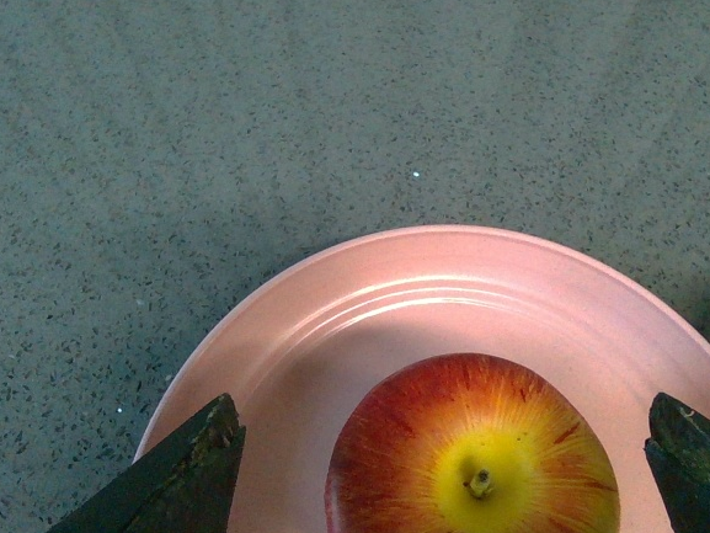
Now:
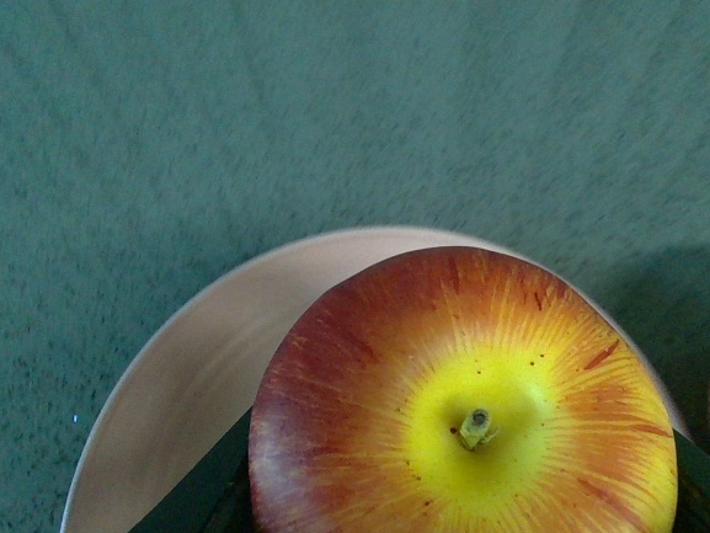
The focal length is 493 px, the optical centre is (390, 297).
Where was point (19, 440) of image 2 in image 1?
[60, 429]
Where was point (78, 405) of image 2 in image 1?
[122, 397]
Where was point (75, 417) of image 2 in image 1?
[120, 409]
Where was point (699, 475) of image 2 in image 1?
on the gripper
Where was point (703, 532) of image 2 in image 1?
on the gripper
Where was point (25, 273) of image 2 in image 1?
[70, 254]
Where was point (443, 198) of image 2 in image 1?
[509, 198]
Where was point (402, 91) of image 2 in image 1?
[465, 84]
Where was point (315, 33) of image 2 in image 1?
[373, 21]
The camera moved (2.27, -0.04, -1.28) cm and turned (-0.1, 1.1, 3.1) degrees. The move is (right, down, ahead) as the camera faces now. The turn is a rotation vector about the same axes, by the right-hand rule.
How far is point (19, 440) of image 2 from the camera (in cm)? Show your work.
In image 1: (60, 429)
Lens distortion: small
Corrected for the turn = (60, 429) rotated by (0.1, -1.1, -3.1) degrees = (54, 448)
Shift in x = 54 - 19 = 35 px
Pixels from centre = 54 - 390 = -336 px
Depth = (focal length * move right - pixels from centre * move ahead) / shift = (493 * 2.27 - (-336) * (-1.28)) / 35 = (1119.11 - 430.08) / 35 = 689.03 / 35 = 19.7 cm
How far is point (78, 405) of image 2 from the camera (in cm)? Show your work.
In image 1: (122, 397)
Lens distortion: small
Corrected for the turn = (122, 397) rotated by (0.1, -1.1, -3.1) degrees = (116, 412)
Shift in x = 116 - 78 = 38 px
Pixels from centre = 116 - 390 = -274 px
Depth = (focal length * move right - pixels from centre * move ahead) / shift = (493 * 2.27 - (-274) * (-1.28)) / 38 = (1119.11 - 350.72) / 38 = 768.39 / 38 = 20.2 cm
